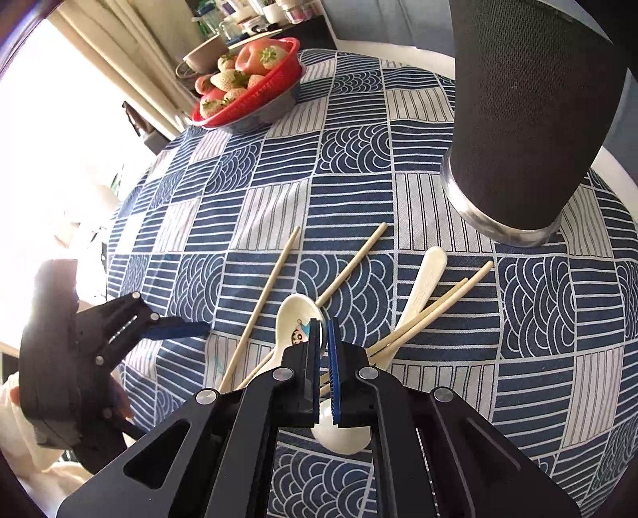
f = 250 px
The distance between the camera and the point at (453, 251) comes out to 15.3 cm.
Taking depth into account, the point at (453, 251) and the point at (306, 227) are 11.7 cm apart.
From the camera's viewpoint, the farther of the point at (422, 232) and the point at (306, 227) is the point at (306, 227).
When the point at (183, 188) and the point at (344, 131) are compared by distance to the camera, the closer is the point at (344, 131).
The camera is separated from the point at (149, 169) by 38.8 cm.
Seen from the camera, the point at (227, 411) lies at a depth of 6.8 cm.
